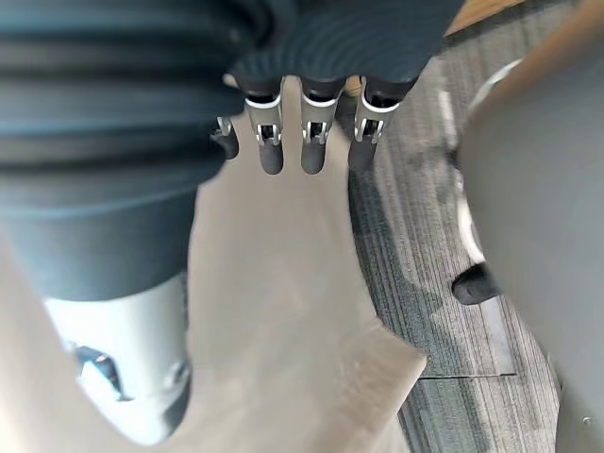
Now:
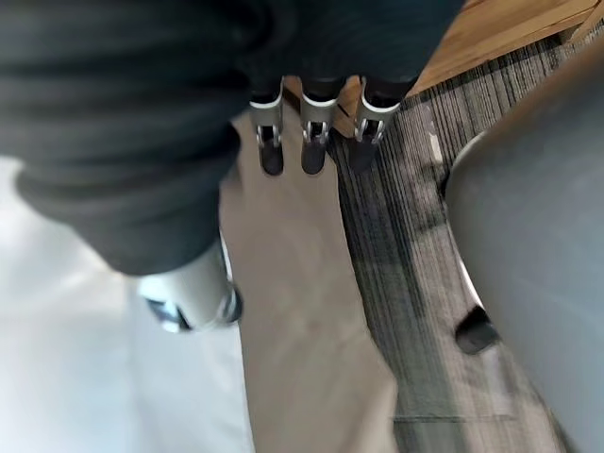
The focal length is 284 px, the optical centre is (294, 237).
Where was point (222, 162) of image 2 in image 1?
on the gripper
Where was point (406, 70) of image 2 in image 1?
on the gripper
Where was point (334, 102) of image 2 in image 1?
on the gripper
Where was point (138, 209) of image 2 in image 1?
on the gripper
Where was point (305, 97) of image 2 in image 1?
on the gripper
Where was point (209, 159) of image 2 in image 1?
on the gripper
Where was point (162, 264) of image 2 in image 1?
on the gripper
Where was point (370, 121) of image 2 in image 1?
on the gripper
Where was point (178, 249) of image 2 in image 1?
on the gripper
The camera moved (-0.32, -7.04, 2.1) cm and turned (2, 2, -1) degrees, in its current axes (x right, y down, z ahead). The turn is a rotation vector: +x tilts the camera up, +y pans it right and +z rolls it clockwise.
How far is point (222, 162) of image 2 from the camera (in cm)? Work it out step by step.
Match in image 1: it moves with the camera, so can't triangulate
Depth by eye ≈ 6.4 cm
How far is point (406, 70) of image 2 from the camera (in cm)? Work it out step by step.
Match in image 1: it moves with the camera, so can't triangulate
Depth by eye ≈ 7.0 cm
